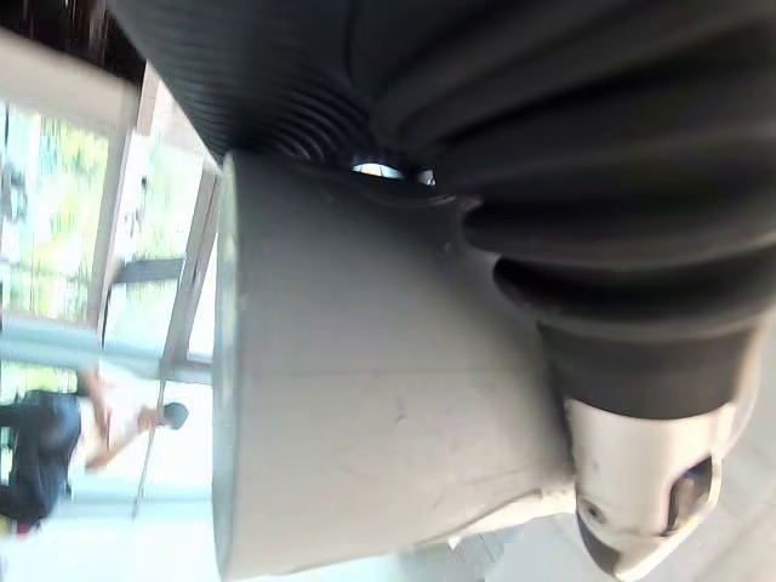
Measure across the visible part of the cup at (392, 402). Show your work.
Physical span ≈ 6.5 cm
Opposite edges: (392, 198), (392, 551)
Span in the image = 551 - 198 = 353 px
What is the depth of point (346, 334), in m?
0.063
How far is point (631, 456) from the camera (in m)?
0.066
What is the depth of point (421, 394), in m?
0.064
